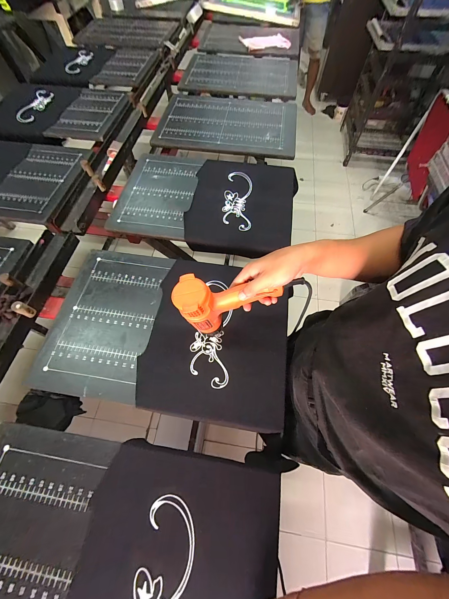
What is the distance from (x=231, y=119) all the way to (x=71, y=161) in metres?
0.717

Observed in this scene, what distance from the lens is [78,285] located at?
0.664 m

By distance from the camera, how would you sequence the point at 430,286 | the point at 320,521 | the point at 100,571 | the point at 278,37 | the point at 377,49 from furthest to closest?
the point at 377,49 → the point at 278,37 → the point at 320,521 → the point at 100,571 → the point at 430,286

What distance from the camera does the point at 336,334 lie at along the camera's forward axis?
384mm

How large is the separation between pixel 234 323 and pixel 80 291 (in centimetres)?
44.4

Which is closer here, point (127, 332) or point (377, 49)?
point (127, 332)

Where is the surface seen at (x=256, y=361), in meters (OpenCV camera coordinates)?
(0.078, 0.149, 0.561)

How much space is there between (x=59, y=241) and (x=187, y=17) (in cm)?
215.0

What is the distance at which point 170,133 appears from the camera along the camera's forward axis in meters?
1.021

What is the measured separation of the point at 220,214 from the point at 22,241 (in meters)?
0.640

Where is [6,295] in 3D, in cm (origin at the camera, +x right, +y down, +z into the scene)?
(-56.5, -1.1, 60.1)

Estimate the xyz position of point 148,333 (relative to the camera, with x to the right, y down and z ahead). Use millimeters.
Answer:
(-193, 87, 588)

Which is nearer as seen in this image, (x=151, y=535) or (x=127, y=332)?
(x=151, y=535)

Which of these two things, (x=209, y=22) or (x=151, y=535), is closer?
(x=151, y=535)

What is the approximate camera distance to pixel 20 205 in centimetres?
81.7

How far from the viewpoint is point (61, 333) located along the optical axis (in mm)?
598

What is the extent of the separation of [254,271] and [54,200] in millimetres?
866

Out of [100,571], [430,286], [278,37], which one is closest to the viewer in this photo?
[430,286]

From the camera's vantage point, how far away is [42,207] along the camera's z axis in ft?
2.707

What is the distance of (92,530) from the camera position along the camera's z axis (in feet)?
1.390

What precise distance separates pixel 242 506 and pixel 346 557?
109.9 cm

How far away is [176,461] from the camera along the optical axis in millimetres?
463

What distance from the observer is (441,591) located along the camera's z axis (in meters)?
0.250
